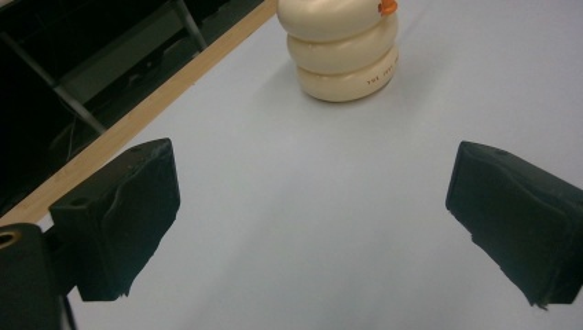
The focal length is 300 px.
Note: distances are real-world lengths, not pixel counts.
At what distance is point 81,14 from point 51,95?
1.397 ft

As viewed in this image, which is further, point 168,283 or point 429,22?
point 429,22

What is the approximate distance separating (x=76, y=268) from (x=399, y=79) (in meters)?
0.30

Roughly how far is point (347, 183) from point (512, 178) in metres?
0.17

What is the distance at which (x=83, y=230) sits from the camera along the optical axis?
0.200ft

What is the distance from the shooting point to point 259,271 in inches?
8.26

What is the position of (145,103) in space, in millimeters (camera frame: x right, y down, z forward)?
(-220, -92, 446)

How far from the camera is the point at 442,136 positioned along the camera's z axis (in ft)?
0.79

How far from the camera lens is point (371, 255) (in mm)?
196

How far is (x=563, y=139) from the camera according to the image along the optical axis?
21.0cm

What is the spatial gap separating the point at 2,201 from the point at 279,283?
1.68 meters

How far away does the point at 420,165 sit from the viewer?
0.23 metres

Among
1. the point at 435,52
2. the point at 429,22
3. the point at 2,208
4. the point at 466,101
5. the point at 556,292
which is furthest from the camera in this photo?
the point at 2,208

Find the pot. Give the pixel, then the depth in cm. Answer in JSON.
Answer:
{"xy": [340, 51], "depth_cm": 24.7}

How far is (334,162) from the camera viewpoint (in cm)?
25.2

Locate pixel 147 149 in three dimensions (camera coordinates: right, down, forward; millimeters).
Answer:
(-41, -5, 84)

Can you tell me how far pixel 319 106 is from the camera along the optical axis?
0.30m

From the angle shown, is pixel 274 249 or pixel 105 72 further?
pixel 105 72
